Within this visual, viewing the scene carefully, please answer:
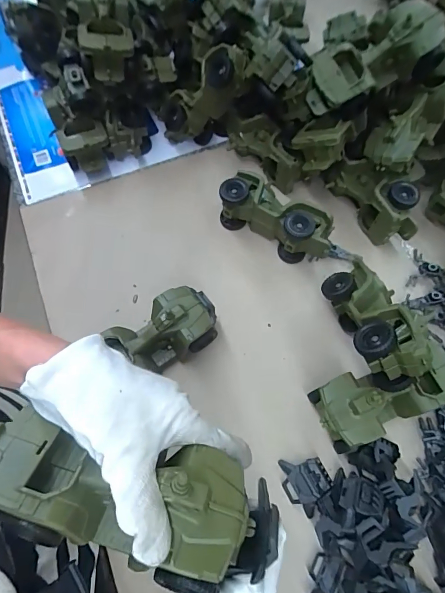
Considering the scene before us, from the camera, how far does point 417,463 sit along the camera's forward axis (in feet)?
1.535

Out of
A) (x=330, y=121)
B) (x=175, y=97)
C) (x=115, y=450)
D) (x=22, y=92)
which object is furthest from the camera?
(x=22, y=92)

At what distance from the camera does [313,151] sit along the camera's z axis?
0.555 m

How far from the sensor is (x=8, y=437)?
0.829 ft

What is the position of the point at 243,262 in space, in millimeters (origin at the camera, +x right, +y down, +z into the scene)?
(33, -55, 596)

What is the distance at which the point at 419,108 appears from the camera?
548 mm

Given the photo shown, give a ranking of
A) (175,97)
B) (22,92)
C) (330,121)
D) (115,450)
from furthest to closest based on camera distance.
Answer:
1. (22,92)
2. (175,97)
3. (330,121)
4. (115,450)

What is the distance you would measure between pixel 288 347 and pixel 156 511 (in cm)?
34.4

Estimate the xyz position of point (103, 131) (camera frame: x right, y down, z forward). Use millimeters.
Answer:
(-198, -275, 621)

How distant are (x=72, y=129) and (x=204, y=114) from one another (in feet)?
0.735

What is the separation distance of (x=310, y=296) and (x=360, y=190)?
204 mm

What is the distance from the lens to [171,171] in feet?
2.231

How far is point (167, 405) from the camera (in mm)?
262

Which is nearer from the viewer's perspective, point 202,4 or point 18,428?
point 18,428

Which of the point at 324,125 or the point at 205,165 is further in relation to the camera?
the point at 205,165

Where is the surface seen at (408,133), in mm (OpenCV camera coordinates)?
(266, -233, 534)

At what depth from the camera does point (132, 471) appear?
0.234 m

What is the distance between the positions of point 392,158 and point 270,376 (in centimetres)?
36.4

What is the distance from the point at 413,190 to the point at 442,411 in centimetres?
31.9

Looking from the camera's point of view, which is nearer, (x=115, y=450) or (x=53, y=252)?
(x=115, y=450)

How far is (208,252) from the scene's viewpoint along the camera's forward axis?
0.596 m

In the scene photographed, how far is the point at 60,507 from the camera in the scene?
23.4cm

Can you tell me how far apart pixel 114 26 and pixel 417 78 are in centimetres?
45.9
